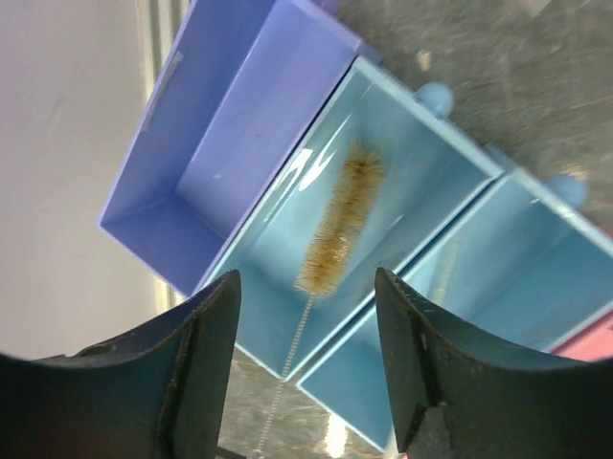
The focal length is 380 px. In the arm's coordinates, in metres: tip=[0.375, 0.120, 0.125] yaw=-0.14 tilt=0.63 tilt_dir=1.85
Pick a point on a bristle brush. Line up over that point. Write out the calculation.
Bristle brush: at (340, 220)
Where the gripper would land: (346, 223)
Offset right in the image ≈ -0.003 m
Offset up in the image ≈ 0.001 m
Image right, in the arm's axes = (cos(yaw), sin(yaw)) = (cos(-0.14), sin(-0.14)) = (0.990, -0.140)
Image up, in the arm's axes = (-sin(yaw), cos(yaw)) = (0.140, 0.990)
Move = offset right × image right + offset up × image up = -0.003 × (0.990, -0.140) + 0.001 × (0.140, 0.990) = (-0.003, 0.001) m
Target = tip + move = (0.375, 0.120) + (-0.003, 0.001) = (0.372, 0.121) m
Distance to move = √((-0.003)² + 0.001²) = 0.003 m
Lined up before moving (within 0.02 m)? 0.003 < 0.02, so yes
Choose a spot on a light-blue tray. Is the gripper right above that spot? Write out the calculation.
Light-blue tray: at (407, 206)
Where the gripper would land: (346, 223)
Offset right in the image ≈ 0.034 m
Offset up in the image ≈ 0.006 m
Image right, in the arm's axes = (cos(yaw), sin(yaw)) = (cos(-0.14), sin(-0.14)) = (0.990, -0.140)
Image up, in the arm's axes = (-sin(yaw), cos(yaw)) = (0.140, 0.990)
Move = offset right × image right + offset up × image up = 0.034 × (0.990, -0.140) + 0.006 × (0.140, 0.990) = (0.035, 0.001) m
Target = tip + move = (0.375, 0.120) + (0.035, 0.001) = (0.410, 0.121) m
Distance to move = √(0.035² + 0.001²) = 0.035 m
Lined up (within 0.02 m)? 0.035 ≥ 0.02, so no
